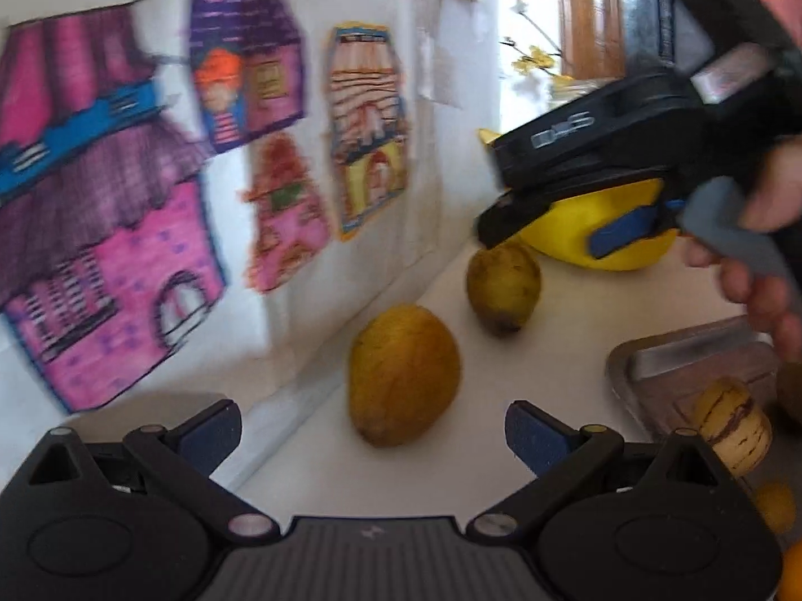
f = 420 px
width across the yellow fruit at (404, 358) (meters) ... 0.063
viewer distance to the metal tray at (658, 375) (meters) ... 0.212
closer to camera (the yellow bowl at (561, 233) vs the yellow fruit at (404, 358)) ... yellow fruit
